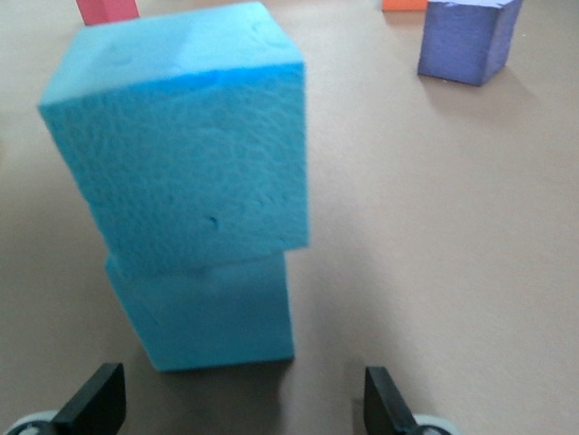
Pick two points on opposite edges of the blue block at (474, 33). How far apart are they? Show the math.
Actual size ≈ 7.7 cm
Edges: (425, 24), (511, 40)
Size in pixels = sqrt((511 - 425)^2 + (40 - 24)^2) = 87 px
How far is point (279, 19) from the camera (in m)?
0.55
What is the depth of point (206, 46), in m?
0.11
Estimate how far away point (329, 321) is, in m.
0.19
